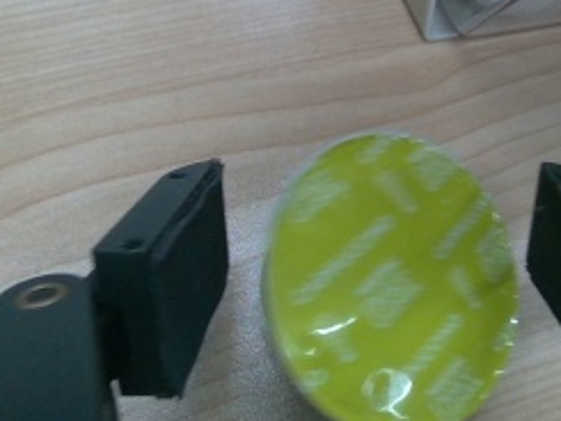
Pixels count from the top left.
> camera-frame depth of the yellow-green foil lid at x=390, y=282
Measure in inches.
3.3in
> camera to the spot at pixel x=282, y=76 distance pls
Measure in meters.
0.150m
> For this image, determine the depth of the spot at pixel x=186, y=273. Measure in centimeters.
8.3cm
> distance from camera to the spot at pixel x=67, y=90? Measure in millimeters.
147mm
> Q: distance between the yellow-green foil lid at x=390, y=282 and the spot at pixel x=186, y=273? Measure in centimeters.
3.4cm
